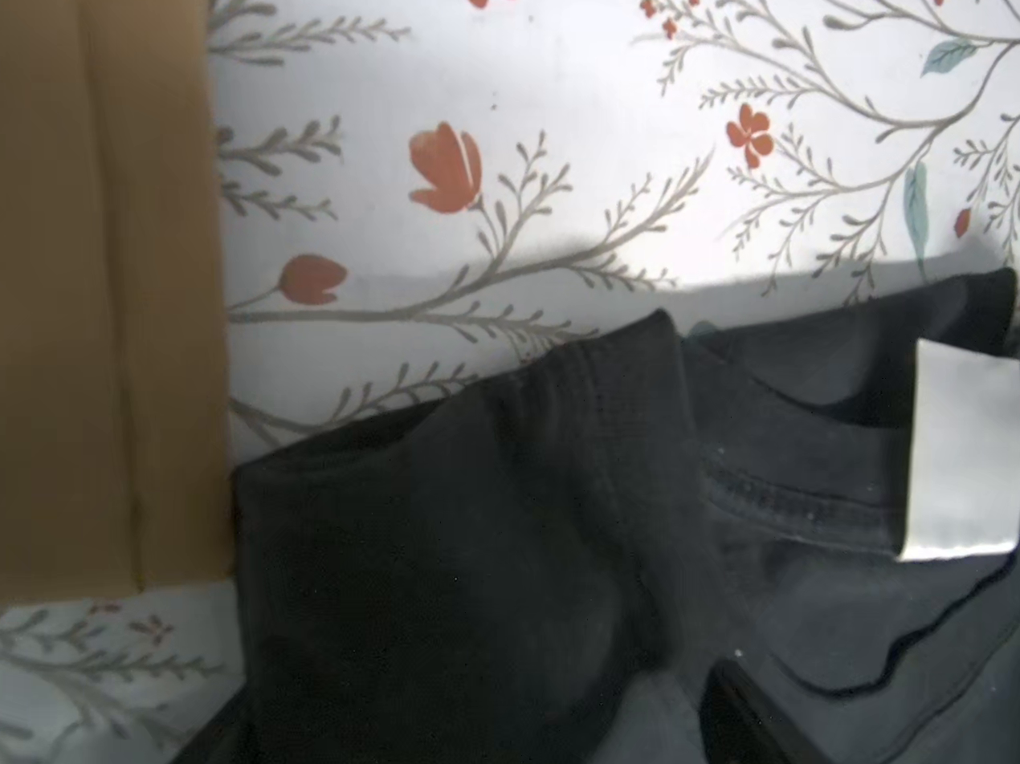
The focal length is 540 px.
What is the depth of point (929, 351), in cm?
12.4
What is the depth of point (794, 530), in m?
0.116
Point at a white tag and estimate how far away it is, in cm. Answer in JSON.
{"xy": [968, 486], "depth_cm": 12.5}
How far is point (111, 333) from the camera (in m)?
0.073
